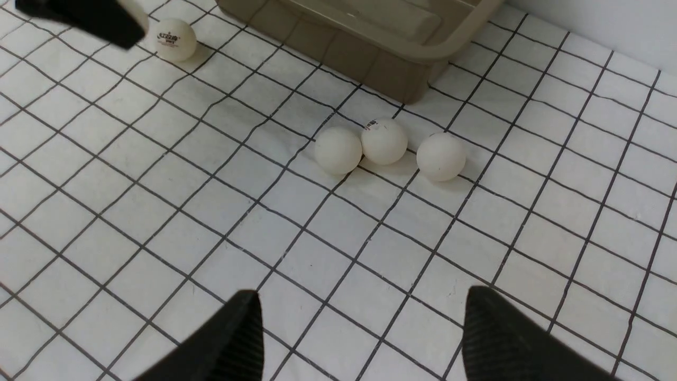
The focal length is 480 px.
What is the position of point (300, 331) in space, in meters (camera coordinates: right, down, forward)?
(-0.034, 0.093, 0.338)

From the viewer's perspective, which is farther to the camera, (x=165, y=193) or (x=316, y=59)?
(x=316, y=59)

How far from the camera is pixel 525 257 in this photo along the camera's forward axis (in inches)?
14.62

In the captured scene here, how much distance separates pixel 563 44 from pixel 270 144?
0.32 metres

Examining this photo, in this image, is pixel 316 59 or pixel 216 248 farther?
pixel 316 59

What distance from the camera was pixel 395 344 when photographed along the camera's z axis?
0.34m

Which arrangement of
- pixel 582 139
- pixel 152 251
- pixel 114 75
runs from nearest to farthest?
pixel 152 251 → pixel 582 139 → pixel 114 75

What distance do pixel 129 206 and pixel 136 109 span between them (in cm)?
10.5

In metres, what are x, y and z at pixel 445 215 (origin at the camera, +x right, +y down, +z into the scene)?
(0.078, 0.013, 0.390)

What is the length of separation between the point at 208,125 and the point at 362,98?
144mm

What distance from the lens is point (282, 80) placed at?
18.31 inches

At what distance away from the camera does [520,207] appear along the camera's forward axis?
0.40 metres

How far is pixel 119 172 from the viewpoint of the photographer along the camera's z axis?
408 millimetres

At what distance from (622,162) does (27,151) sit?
51.8cm

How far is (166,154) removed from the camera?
1.370 ft

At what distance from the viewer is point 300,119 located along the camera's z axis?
440mm

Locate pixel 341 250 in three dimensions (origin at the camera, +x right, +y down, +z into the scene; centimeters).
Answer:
(-0.6, 4.0, 37.1)

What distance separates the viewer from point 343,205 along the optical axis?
1.286 ft

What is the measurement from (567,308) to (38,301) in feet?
1.26

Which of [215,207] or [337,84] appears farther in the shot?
[337,84]

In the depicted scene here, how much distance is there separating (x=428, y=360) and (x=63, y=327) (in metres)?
0.26

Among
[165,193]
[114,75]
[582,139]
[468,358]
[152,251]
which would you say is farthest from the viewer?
[114,75]

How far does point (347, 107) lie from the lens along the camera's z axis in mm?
449
